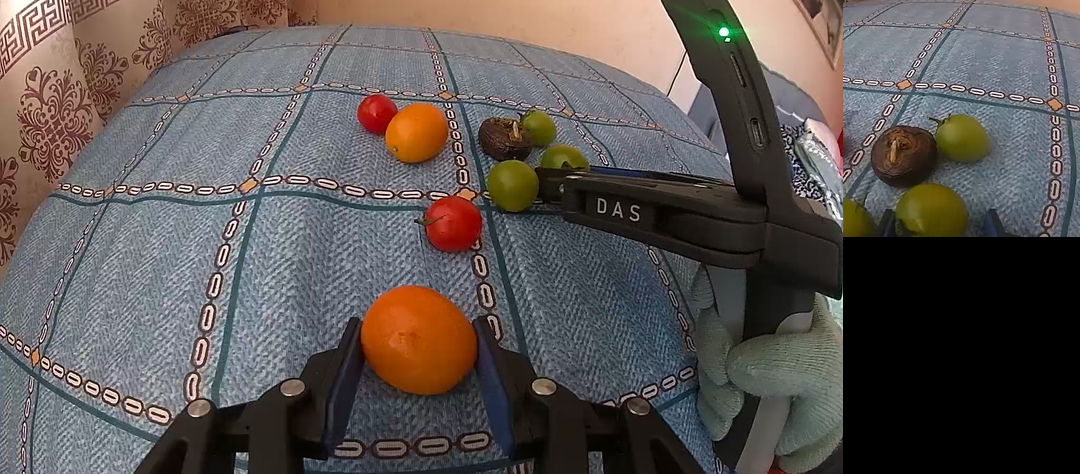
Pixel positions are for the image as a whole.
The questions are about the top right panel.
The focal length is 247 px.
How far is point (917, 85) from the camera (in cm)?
20.0
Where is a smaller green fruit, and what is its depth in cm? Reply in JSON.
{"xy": [843, 224], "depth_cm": 10.7}
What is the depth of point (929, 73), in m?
0.21
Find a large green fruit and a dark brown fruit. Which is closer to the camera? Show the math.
Large green fruit: at (930, 218), depth ≈ 10.2 cm
Dark brown fruit: at (902, 154), depth ≈ 13.1 cm
Comparison: 10.2 < 13.1
Answer: large green fruit
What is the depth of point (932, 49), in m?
0.24
